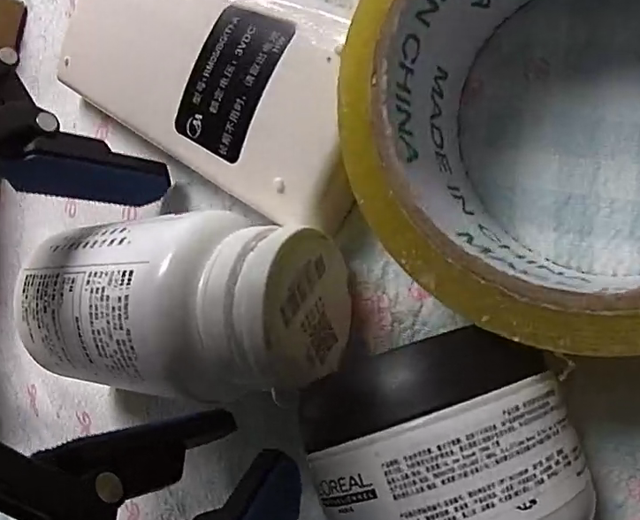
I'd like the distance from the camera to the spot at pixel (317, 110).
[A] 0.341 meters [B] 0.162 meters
B
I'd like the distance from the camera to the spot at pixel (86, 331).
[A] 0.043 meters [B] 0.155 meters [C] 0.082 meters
B
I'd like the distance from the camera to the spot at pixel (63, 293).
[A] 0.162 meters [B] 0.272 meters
A
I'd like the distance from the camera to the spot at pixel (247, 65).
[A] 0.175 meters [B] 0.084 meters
A
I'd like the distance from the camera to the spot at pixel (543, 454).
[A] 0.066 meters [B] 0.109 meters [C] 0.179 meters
B
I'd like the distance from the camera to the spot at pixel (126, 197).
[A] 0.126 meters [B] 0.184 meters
B
